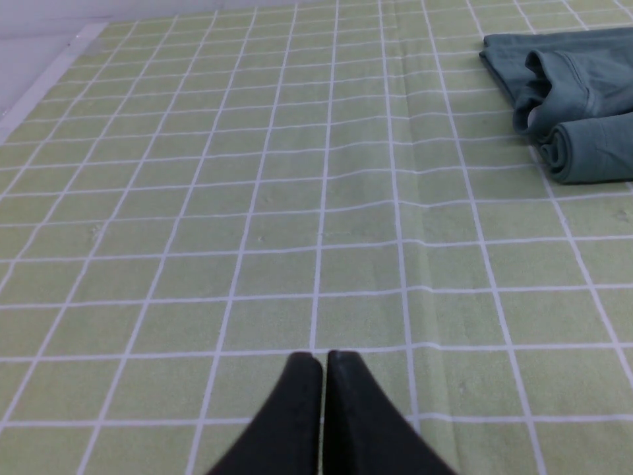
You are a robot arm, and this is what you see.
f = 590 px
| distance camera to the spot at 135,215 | 40.3 cm |
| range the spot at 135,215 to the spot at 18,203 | 9.7 cm |
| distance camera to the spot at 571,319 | 29.2 cm |
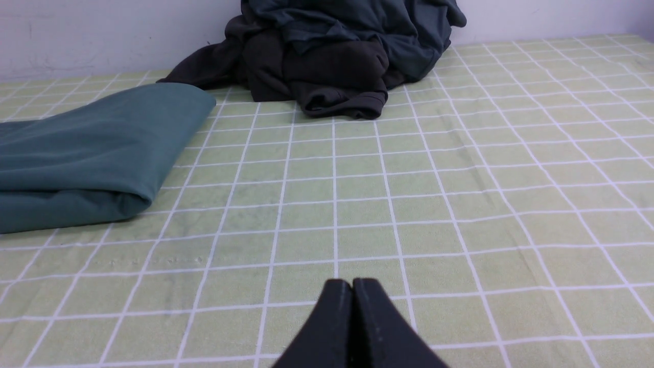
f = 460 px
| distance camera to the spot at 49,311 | 31.4 cm |
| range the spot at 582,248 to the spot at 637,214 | 6.8 cm |
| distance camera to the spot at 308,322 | 9.1 cm |
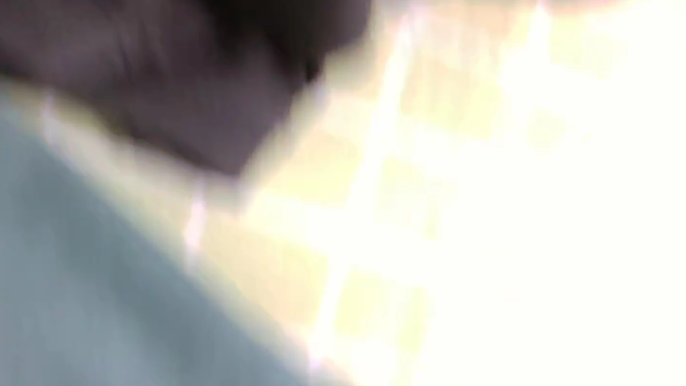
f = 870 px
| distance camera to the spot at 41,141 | 22.2 cm |
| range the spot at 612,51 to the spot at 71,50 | 19.9 cm |
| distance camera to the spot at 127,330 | 22.8 cm |
